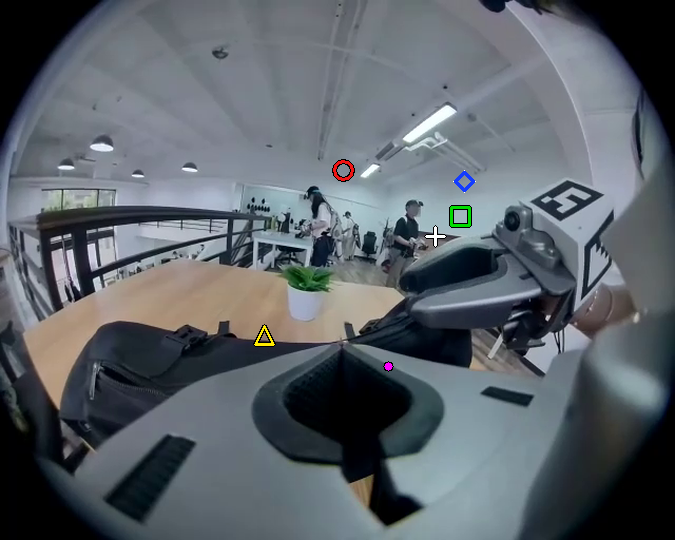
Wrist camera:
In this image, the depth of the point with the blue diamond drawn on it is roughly 2.55 metres.
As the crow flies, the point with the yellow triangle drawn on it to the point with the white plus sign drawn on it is 3.94 metres.
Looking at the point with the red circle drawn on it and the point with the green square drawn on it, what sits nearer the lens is the point with the green square drawn on it.
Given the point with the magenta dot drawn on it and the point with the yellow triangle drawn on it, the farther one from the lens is the point with the yellow triangle drawn on it.
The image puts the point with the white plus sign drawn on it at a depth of 3.32 metres.
